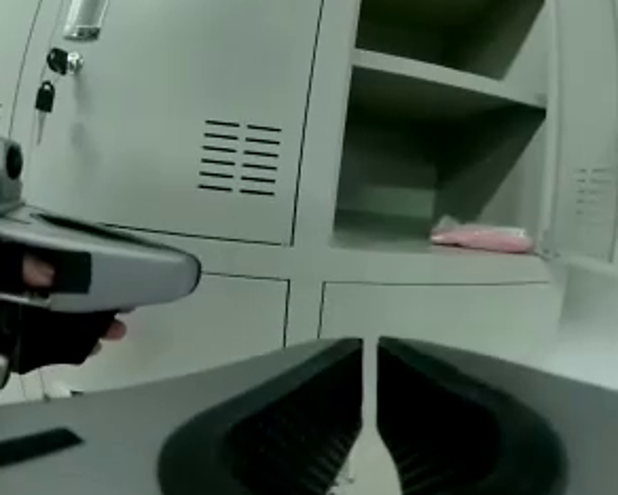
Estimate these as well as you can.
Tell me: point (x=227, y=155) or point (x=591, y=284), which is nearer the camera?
point (x=227, y=155)
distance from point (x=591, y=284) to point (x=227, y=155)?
0.443 m
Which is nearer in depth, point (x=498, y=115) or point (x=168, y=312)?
point (x=168, y=312)
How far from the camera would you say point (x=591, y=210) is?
0.240 m
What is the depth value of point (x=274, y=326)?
0.300 m
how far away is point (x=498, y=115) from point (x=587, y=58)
0.216 m
